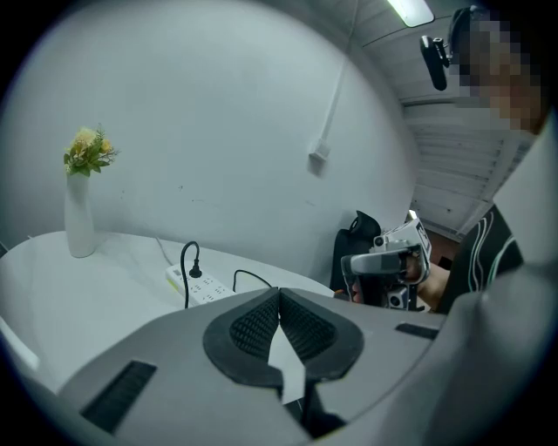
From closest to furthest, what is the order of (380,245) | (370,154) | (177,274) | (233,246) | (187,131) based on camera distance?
(380,245), (177,274), (187,131), (233,246), (370,154)

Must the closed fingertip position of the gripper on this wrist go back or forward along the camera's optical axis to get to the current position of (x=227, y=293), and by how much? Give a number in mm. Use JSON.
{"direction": "forward", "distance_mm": 191}

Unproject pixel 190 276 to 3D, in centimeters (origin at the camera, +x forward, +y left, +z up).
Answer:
(30.0, 23.8, -14.4)

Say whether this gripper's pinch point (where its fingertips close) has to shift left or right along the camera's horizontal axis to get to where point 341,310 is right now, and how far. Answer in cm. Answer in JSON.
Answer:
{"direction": "right", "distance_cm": 2.9}

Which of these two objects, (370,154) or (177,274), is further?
(370,154)

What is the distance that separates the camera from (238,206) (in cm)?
54.2

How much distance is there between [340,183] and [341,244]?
367 mm

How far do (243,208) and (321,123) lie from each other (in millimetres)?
593

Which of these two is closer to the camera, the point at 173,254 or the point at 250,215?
the point at 173,254

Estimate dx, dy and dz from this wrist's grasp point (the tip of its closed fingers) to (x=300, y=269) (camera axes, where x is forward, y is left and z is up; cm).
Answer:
(69.5, -12.6, -24.3)

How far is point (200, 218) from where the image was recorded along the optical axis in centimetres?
48.9

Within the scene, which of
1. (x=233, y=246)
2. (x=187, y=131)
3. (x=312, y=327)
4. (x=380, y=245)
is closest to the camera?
(x=312, y=327)

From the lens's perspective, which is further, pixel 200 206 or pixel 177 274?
pixel 200 206

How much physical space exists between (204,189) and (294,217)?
436 millimetres

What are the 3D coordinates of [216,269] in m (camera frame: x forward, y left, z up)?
(0.416, 0.217, -0.161)

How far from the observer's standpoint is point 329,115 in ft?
1.88

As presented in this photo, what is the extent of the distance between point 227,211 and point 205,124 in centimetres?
36.1

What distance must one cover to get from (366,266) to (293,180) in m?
0.54

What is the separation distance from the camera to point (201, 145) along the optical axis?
0.41 metres

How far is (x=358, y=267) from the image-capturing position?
0.446ft

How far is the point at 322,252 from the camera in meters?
0.85

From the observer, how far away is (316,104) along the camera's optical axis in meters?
0.53

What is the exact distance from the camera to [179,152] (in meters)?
0.39

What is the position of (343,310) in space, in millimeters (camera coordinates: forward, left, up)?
(64, -37, -51)

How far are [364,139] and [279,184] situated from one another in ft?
2.37

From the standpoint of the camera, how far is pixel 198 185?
45.4 cm

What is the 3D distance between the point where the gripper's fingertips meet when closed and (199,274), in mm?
315
